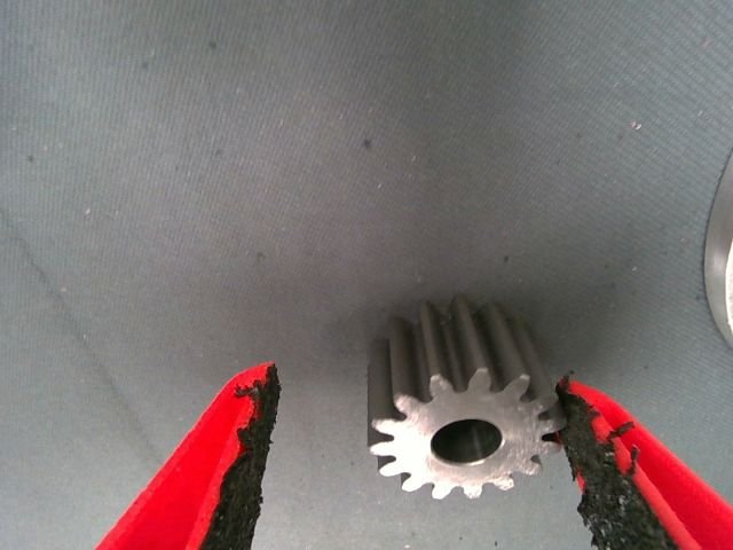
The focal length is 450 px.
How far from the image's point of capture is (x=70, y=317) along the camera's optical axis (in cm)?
11.0

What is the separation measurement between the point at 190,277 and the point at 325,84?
0.054 metres

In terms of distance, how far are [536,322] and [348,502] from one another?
0.096 meters

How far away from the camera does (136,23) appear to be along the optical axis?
0.076 meters

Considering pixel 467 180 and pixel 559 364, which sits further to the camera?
pixel 559 364

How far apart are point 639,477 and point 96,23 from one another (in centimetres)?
11.4

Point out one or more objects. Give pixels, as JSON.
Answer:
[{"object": "smaller gear", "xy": [458, 424]}]

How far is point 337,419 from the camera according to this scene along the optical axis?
13.3cm

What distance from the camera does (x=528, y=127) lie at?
8.7 cm

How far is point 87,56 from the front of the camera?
7.8cm

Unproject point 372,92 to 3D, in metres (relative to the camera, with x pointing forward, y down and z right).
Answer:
(0.083, -0.035, 0.000)

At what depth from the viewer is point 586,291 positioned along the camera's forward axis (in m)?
0.108

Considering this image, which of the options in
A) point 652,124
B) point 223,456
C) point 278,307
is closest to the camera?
point 223,456

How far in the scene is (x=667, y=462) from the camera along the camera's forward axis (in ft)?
0.218

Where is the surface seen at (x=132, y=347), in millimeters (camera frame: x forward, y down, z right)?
(116, 17, -63)

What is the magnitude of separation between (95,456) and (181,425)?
1.36 inches

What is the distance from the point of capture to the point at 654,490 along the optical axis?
0.210 feet

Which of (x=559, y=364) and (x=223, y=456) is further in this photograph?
(x=559, y=364)
